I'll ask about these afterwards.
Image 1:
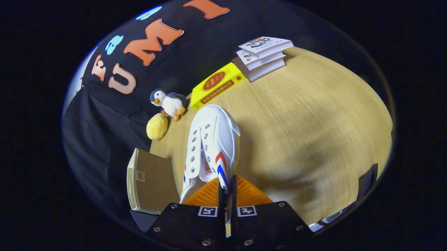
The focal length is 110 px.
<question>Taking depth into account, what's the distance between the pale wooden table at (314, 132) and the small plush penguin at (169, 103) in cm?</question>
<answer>approx. 60.9 centimetres</answer>
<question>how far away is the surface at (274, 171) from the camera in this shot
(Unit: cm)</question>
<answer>approx. 19.9 centimetres</answer>
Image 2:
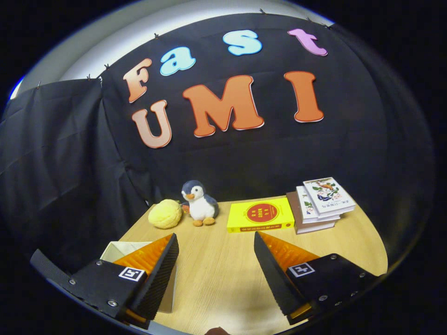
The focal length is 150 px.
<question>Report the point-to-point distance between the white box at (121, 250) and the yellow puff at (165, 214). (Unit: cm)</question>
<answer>approx. 29.7 centimetres</answer>
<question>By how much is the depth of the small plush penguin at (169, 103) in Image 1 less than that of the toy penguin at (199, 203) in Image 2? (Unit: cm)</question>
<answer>10.9 centimetres</answer>
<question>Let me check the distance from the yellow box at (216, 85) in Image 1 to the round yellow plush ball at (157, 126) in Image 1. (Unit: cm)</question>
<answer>approx. 42.5 centimetres</answer>
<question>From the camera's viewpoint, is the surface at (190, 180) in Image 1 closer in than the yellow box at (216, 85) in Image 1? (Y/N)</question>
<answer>Y</answer>
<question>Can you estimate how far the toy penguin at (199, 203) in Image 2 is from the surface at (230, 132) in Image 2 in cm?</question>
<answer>approx. 42.4 centimetres</answer>
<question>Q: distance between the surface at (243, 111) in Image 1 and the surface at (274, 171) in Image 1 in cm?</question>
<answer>approx. 20.8 centimetres</answer>
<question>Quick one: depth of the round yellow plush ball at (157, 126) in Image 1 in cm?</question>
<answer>approx. 56.8 centimetres</answer>
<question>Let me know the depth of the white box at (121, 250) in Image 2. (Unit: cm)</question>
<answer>approx. 34.4 centimetres</answer>
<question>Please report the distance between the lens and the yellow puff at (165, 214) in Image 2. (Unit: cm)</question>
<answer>approx. 62.5 centimetres</answer>
